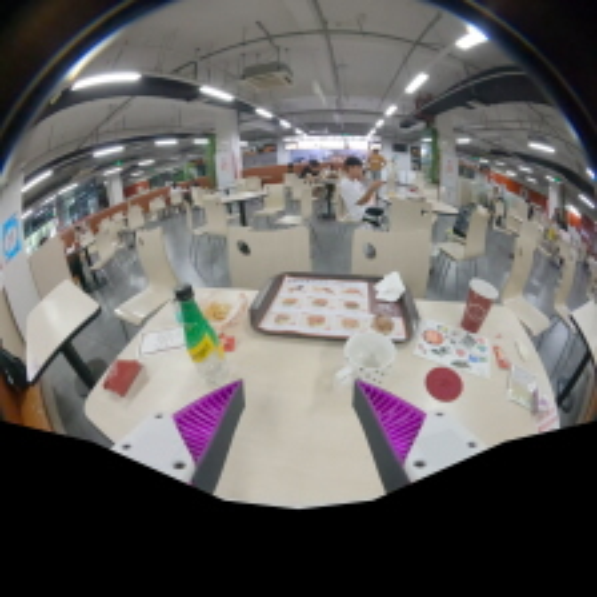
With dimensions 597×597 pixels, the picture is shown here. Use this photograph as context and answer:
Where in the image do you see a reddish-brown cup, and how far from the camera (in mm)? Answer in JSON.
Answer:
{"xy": [481, 305], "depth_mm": 451}

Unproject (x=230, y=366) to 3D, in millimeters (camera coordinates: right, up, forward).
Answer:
(-152, -151, 478)

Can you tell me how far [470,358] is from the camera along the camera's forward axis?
0.43m

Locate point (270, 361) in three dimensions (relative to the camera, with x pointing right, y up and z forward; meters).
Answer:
(-0.064, -0.138, 0.489)

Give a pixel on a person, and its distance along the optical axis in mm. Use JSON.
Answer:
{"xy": [350, 187], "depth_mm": 2381}

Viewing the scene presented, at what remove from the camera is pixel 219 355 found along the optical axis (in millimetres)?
402

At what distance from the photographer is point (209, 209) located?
2315 millimetres

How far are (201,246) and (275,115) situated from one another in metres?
4.71

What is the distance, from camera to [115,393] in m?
0.38

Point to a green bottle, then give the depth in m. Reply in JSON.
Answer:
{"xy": [193, 326], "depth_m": 0.350}

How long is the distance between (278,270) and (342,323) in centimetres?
45.5

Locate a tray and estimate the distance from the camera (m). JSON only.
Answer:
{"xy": [331, 305], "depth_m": 0.641}

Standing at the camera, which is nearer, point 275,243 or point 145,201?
point 275,243

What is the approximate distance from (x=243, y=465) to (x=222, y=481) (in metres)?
0.05

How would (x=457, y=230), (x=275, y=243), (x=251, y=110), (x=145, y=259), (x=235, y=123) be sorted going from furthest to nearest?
(x=235, y=123) → (x=251, y=110) → (x=457, y=230) → (x=145, y=259) → (x=275, y=243)

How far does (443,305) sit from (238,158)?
7.36 metres

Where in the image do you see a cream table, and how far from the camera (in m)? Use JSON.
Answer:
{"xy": [299, 374], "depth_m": 0.456}

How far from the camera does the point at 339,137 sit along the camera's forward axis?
244.73 inches

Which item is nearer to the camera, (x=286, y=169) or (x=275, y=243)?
(x=275, y=243)

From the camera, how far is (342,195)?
8.116 feet

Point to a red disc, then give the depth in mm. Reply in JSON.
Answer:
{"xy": [443, 385], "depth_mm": 387}

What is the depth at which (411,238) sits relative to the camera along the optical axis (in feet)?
2.76

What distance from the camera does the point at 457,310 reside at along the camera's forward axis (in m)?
0.59
